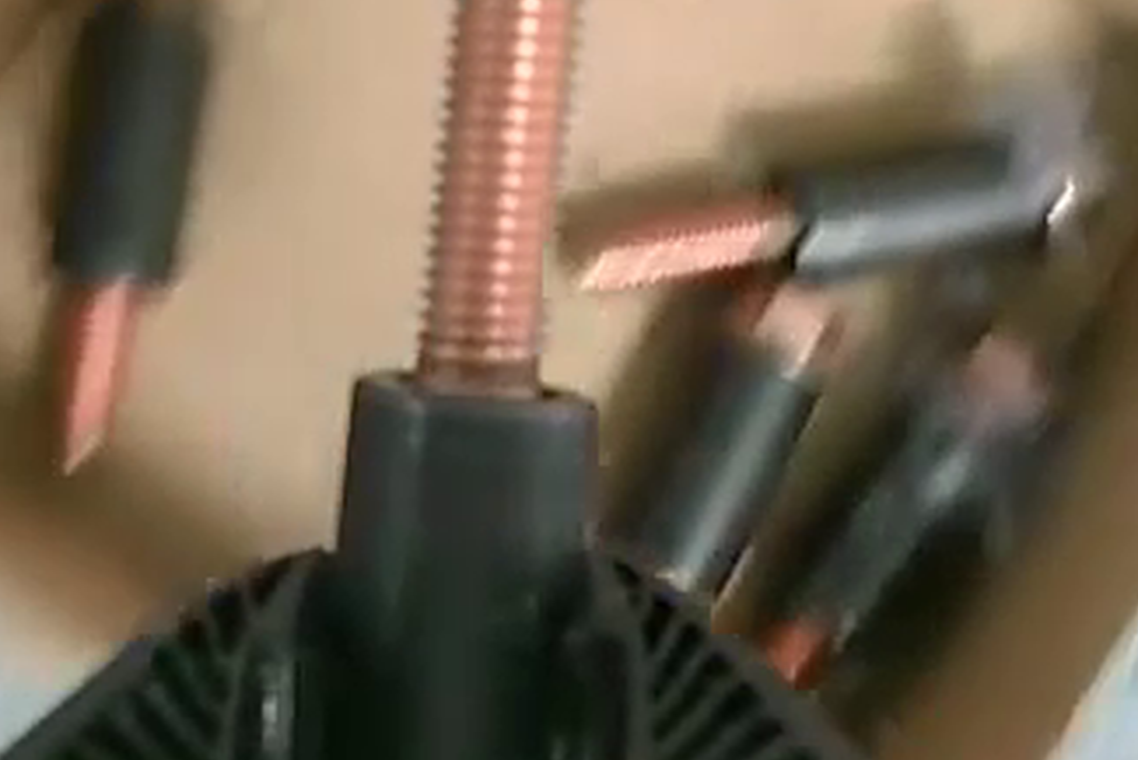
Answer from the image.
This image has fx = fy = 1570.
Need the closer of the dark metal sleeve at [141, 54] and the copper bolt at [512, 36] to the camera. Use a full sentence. For the dark metal sleeve at [141, 54] versus the copper bolt at [512, 36], closer to the camera is the copper bolt.
